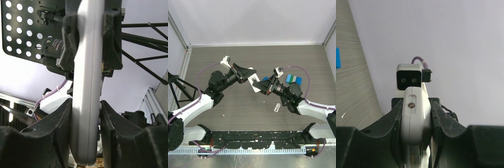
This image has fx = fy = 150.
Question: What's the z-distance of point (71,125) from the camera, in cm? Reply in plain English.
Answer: The depth is 11.1 cm.

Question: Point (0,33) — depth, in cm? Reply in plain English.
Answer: Its depth is about 74.4 cm.

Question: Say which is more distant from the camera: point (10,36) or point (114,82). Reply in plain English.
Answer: My answer is point (114,82).

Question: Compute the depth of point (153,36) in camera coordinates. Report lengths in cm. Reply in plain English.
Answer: It's about 66.4 cm away.

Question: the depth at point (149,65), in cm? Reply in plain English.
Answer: Point (149,65) sits about 63.9 cm away.

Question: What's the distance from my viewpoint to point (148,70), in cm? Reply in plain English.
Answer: Looks like 56.5 cm.

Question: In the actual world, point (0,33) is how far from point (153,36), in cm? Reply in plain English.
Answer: Best guess: 72.1 cm.

